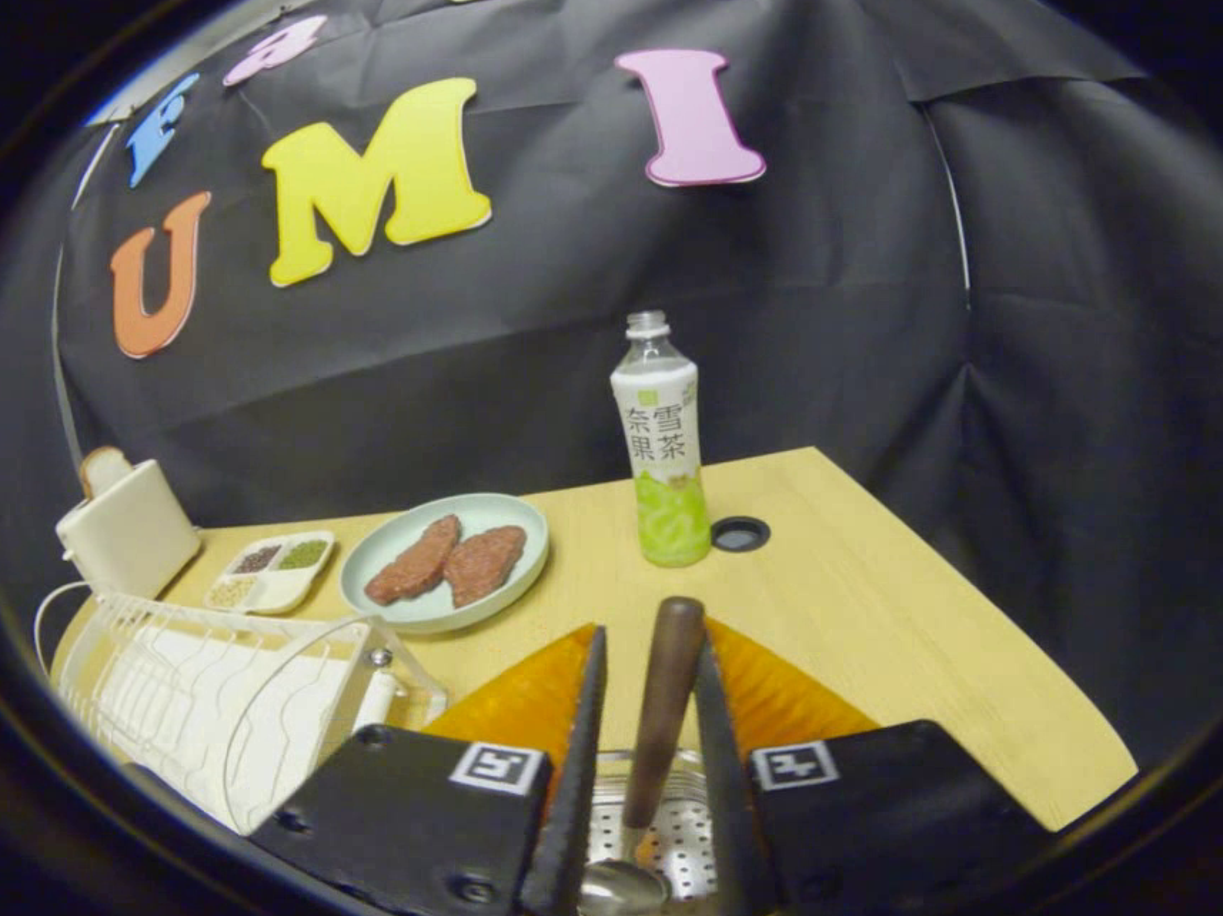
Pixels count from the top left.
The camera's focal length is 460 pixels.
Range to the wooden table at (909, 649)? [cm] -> 23.3 cm or so.
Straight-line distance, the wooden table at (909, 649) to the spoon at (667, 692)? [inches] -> Around 8.4 in, point to point.
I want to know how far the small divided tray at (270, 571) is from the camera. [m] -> Looks like 0.350 m.
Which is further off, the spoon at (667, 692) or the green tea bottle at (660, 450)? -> That's the green tea bottle.
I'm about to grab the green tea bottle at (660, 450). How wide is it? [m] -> 0.050 m, roughly.
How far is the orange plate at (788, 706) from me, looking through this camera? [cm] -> Estimated at 8.5 cm.
